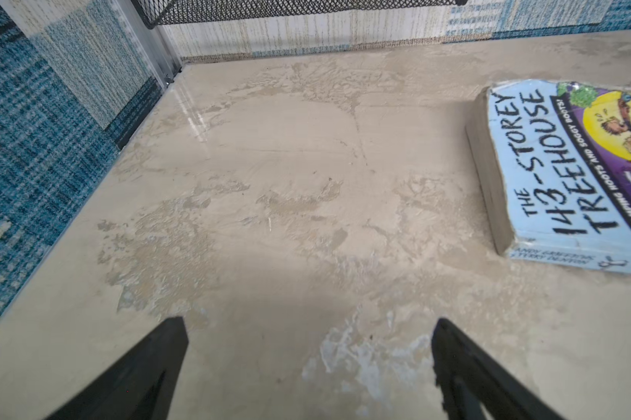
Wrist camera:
(1) How far is the paperback book at [589, 171] from the end of the gripper fingers? Report lengths in millimetres. Just the number.
Solution: 208
